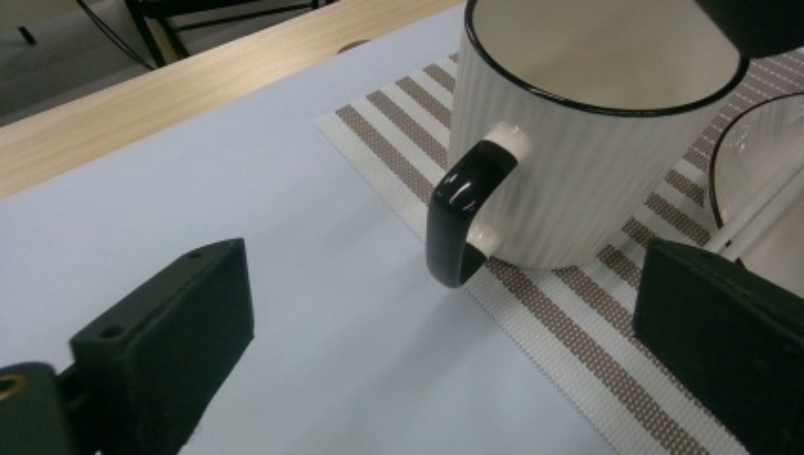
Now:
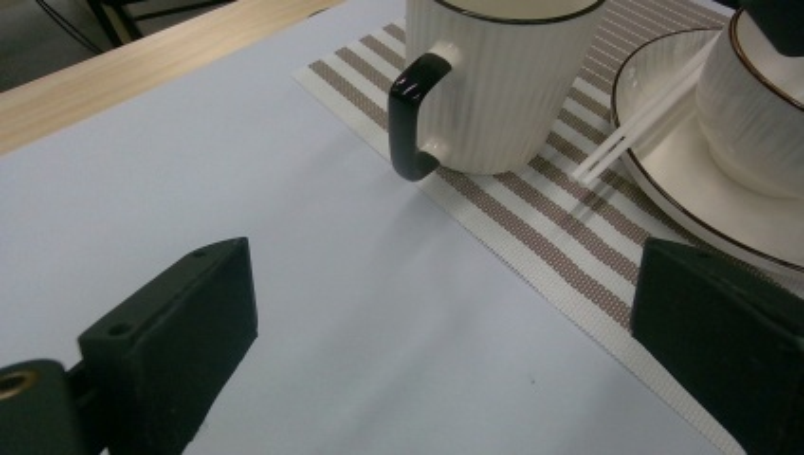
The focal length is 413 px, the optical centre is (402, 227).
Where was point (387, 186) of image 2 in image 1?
[418, 276]
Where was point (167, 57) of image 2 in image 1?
[184, 91]
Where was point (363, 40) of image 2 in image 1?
[400, 83]
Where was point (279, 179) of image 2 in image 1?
[290, 255]
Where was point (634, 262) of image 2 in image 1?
hidden
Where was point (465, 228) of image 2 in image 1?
[513, 339]
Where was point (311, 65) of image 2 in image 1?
[338, 111]
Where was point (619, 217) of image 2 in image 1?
hidden
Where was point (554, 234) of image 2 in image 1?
[628, 356]
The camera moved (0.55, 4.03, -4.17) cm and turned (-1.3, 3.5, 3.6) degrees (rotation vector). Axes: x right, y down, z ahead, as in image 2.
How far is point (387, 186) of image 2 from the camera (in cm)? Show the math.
In image 1: (418, 276)
Lens distortion: small
With the camera's turn undone = (418, 276) rotated by (1.3, -3.5, -3.6) degrees = (396, 266)
Parallax in y = 266 - 186 = 80 px
Pixels from centre = 266 - 227 = 39 px
Depth = (focal length * move down - pixels from centre * move ahead) / parallax = (413 * 4.03 - 39 * (-4.17)) / 80 = (1664.39 - (-162.63)) / 80 = 1827.02 / 80 = 22.8 cm
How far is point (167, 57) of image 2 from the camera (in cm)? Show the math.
In image 1: (184, 91)
Lens distortion: small
With the camera's turn undone = (184, 91) rotated by (1.3, -3.5, -3.6) degrees = (140, 91)
Parallax in y = 91 - 57 = 34 px
Pixels from centre = 91 - 227 = -136 px
Depth = (focal length * move down - pixels from centre * move ahead) / parallax = (413 * 4.03 - (-136) * (-4.17)) / 34 = (1664.39 - 567.12) / 34 = 1097.27 / 34 = 32.3 cm
